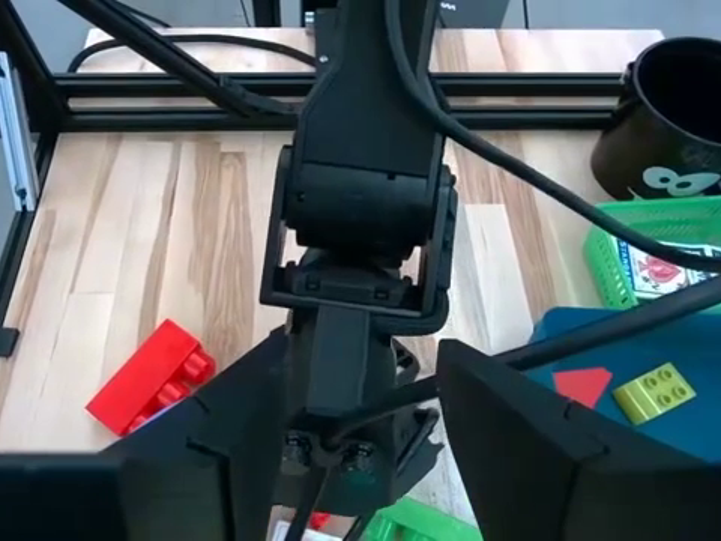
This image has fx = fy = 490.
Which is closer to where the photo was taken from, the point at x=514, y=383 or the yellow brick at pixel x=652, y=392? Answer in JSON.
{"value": "point at x=514, y=383"}
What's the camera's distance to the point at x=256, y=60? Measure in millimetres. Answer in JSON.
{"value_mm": 603}
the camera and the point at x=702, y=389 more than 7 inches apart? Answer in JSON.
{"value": true}
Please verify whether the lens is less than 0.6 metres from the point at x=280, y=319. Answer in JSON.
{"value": true}
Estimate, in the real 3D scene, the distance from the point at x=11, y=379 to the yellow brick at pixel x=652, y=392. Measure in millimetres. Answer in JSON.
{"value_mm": 549}
